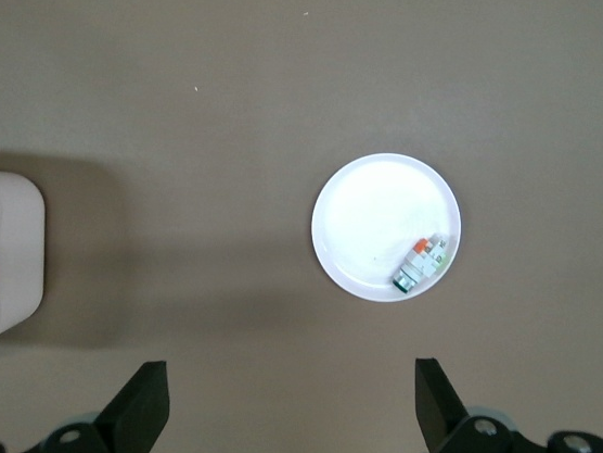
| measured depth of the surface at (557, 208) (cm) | 51.4 |
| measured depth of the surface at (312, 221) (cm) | 52.2 |
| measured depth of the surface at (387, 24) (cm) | 50.6 |
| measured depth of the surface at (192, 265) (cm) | 55.9 |
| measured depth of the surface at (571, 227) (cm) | 51.5 |
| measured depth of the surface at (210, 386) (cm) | 57.4 |
